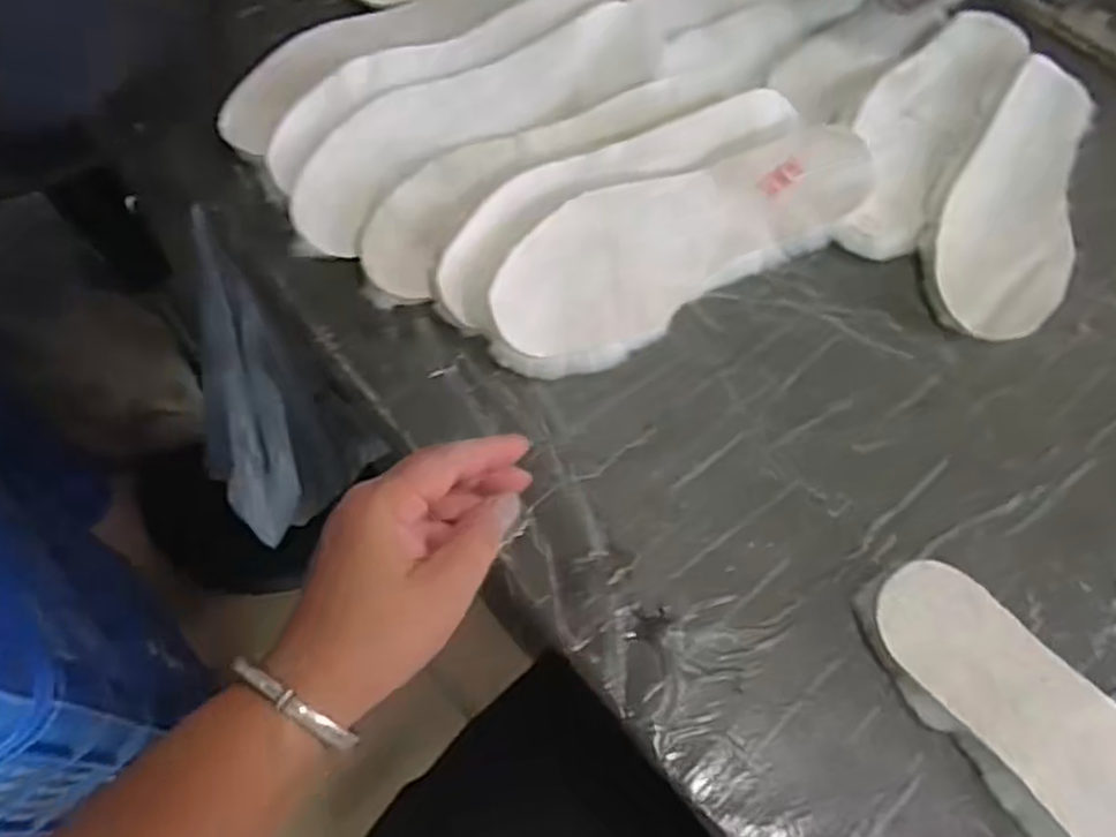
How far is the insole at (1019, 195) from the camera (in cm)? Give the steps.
Edge pixels: (1049, 58), (979, 338)
True span ≈ 20.9 cm
Span in pixels = √((1049 - 979)² + (338 - 58)²) = 289 px
Focal length ≈ 820 px
Distance = focal length · true span / span in pixels = 820 · 20.9 / 289 = 59.3 cm
